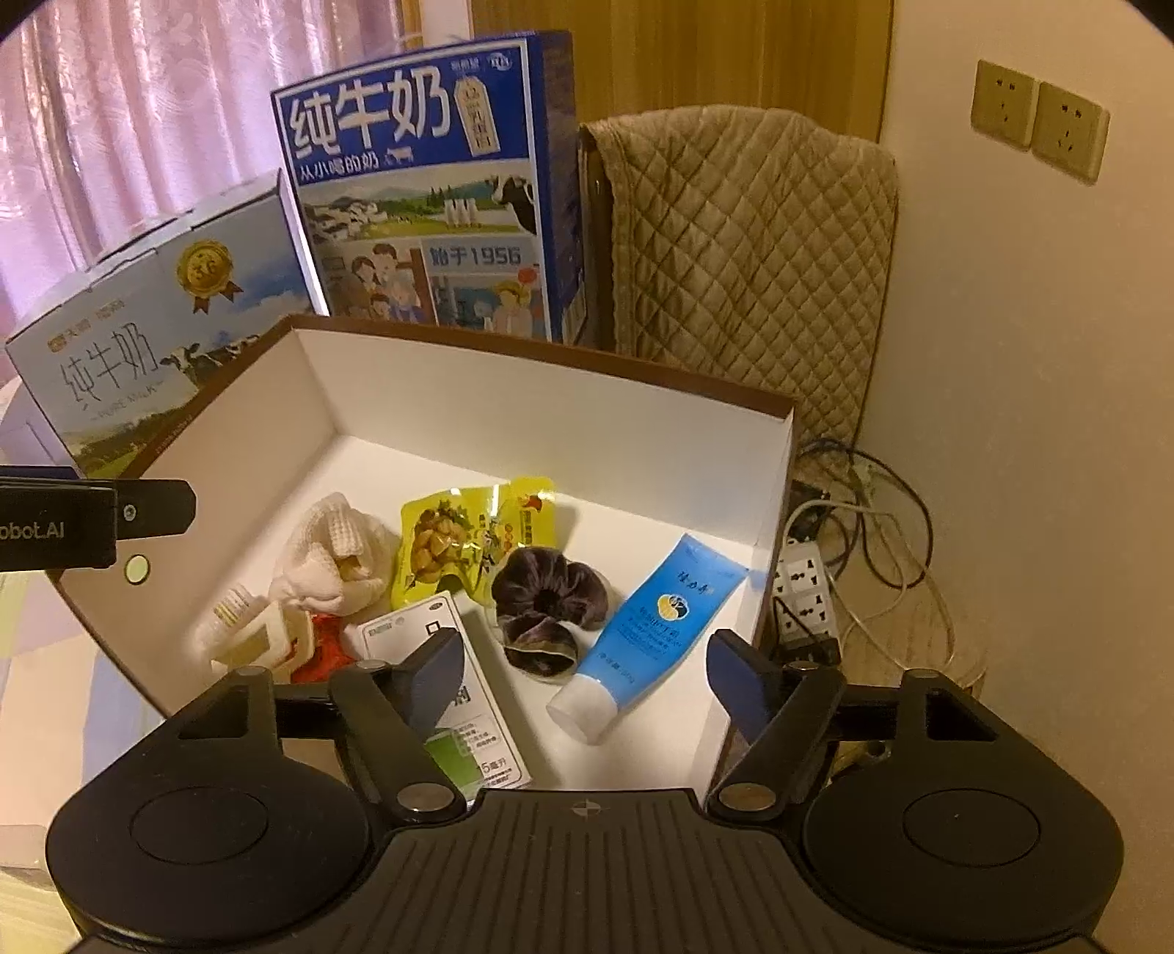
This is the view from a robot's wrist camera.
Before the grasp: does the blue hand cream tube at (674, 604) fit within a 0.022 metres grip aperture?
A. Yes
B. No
B.
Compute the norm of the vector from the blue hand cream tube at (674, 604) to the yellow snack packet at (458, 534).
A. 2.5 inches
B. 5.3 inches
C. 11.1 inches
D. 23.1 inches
B.
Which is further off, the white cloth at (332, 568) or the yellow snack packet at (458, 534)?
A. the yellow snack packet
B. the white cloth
A.
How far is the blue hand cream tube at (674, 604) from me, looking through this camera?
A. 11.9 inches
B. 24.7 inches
A.
